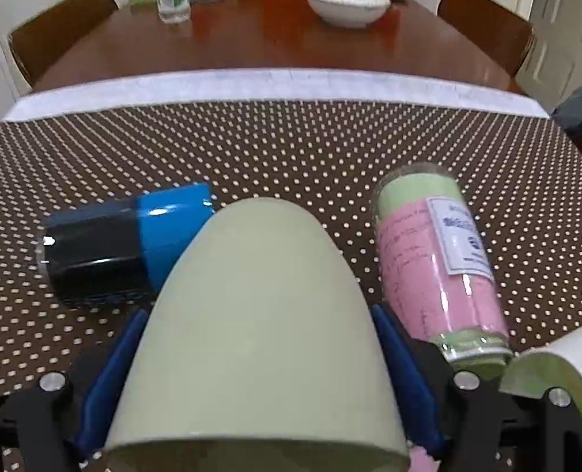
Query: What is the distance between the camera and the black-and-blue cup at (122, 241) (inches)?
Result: 7.1 in, roughly.
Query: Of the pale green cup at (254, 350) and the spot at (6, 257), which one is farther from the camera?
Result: That's the spot at (6, 257).
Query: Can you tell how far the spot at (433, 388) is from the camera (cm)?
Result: About 7.5 cm.
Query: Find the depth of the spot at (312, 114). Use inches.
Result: The spot at (312, 114) sits about 14.6 in away.
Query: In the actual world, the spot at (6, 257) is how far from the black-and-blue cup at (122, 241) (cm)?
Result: That's roughly 16.1 cm.
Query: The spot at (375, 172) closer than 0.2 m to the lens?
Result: no
